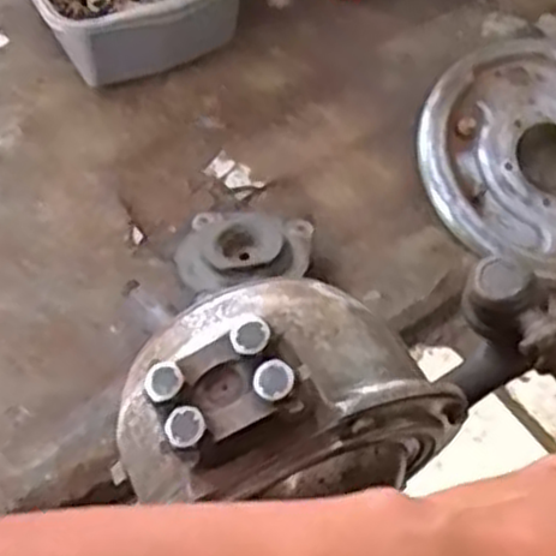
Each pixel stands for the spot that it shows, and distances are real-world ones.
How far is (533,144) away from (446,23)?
0.767 feet

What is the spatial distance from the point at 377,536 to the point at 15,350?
0.61m

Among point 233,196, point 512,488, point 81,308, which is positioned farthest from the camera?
point 233,196

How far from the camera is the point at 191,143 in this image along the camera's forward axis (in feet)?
3.43

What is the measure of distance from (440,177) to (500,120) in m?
0.10

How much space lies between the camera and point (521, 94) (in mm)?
1012

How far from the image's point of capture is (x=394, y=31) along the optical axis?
1.18 meters

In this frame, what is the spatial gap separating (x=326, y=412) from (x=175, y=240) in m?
0.56

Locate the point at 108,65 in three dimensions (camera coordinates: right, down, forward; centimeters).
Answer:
(-19.4, -24.3, 105.0)

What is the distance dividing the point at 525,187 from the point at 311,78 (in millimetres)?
295

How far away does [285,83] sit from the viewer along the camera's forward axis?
43.57 inches

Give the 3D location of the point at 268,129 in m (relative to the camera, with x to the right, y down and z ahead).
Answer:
(-0.012, -0.177, 1.093)

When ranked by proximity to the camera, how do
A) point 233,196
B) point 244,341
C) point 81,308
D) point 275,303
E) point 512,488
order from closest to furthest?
point 512,488, point 244,341, point 275,303, point 81,308, point 233,196

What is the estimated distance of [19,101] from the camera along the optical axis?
3.486 feet

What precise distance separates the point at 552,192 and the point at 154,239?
43.0 cm

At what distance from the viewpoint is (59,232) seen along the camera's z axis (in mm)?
958

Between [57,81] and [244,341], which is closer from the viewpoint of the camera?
[244,341]

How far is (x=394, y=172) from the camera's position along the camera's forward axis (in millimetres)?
1023

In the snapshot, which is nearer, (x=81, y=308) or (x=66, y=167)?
(x=81, y=308)

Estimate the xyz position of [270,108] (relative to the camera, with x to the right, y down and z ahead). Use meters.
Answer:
(-0.009, -0.203, 1.100)

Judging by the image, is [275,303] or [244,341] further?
[275,303]

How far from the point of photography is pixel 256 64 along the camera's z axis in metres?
1.11

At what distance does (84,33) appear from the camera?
1.02 meters
